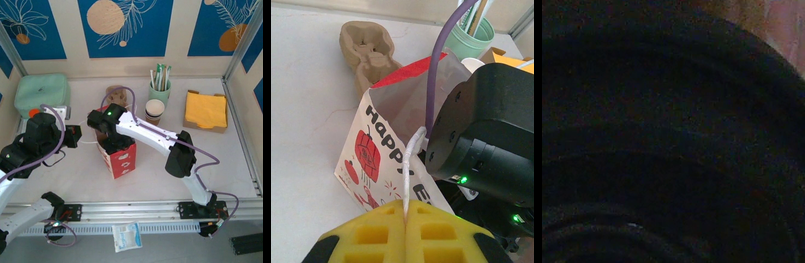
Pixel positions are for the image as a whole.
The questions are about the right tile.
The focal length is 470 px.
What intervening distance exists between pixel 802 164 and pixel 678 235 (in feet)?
0.080

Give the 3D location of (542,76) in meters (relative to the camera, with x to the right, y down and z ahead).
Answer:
(-0.020, -0.008, 0.069)

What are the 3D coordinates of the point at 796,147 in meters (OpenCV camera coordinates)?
(0.019, 0.002, 0.079)

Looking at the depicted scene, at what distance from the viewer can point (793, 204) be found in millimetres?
70

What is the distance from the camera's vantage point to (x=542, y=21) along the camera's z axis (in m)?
0.071

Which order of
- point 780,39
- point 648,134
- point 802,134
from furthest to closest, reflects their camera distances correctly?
point 780,39, point 802,134, point 648,134

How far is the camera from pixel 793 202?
7.0 cm

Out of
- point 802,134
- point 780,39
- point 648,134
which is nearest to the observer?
point 648,134

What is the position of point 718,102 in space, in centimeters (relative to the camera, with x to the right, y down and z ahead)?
(0.6, -0.4, 7.1)

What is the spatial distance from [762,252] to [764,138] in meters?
0.018

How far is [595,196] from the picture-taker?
68 mm

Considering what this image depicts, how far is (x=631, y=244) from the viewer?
68 mm

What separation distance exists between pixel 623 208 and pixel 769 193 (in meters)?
0.021

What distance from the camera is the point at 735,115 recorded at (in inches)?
2.78

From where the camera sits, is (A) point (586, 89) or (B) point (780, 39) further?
(B) point (780, 39)

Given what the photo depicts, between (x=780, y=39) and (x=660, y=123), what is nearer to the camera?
(x=660, y=123)

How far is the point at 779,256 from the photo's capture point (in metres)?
0.075

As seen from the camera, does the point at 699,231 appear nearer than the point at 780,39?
Yes

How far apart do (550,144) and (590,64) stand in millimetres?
15

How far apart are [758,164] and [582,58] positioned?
0.030 metres

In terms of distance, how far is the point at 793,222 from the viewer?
0.072 metres

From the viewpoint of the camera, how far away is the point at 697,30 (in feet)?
0.235
